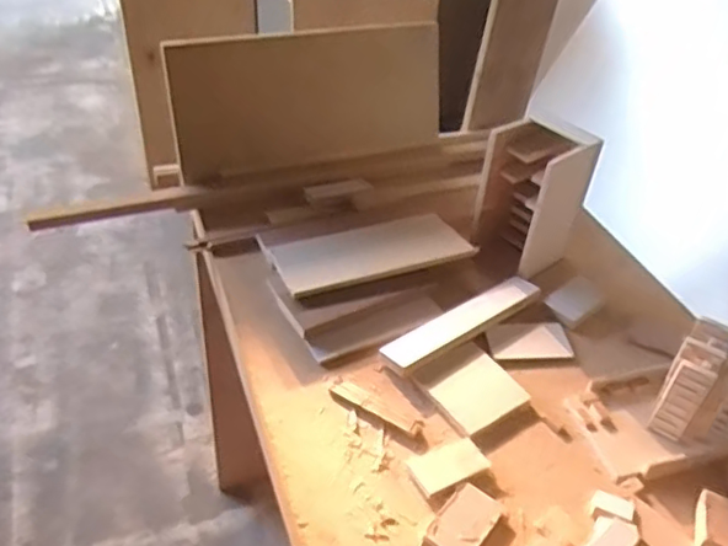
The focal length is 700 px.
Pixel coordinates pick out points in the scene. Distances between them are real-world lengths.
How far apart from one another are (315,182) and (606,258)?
406mm

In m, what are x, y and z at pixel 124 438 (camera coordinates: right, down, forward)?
(-0.553, 0.382, 1.621)

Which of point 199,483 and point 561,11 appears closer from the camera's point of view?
point 199,483

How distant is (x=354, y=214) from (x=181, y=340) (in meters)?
1.087

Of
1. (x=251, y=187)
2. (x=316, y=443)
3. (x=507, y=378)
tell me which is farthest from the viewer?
(x=251, y=187)

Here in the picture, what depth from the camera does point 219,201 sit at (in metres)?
0.921

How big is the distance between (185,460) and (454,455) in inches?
42.55

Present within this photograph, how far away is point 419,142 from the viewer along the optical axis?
3.324ft

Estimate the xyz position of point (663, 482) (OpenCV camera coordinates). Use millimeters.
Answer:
(281, 197, 658)

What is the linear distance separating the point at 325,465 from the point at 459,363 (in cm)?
18.7

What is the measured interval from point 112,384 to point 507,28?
4.148ft

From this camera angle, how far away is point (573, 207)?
853 millimetres

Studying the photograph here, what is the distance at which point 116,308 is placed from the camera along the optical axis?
1933 millimetres

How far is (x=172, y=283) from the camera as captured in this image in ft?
6.490

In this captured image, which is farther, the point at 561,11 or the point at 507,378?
the point at 561,11

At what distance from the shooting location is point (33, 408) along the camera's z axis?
1.670 m

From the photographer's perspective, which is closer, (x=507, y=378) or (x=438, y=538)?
(x=438, y=538)

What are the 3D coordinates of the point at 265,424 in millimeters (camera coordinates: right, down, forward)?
(-97, 149, 690)

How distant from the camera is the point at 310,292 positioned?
31.06 inches

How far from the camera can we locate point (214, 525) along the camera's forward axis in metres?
1.498

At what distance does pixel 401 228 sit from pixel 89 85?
2.201m

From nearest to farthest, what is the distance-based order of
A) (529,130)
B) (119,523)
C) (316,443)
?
(316,443)
(529,130)
(119,523)

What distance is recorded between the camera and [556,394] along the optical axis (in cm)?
73.4
